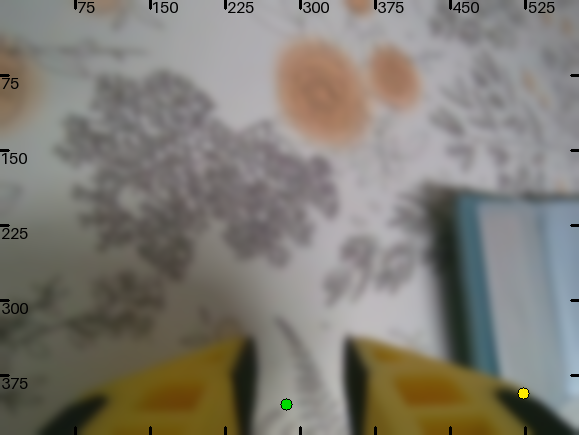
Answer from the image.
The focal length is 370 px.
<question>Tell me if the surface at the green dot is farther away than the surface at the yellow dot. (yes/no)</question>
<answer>Yes</answer>
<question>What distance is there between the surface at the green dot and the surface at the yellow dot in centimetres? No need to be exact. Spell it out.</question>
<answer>Seven centimetres</answer>
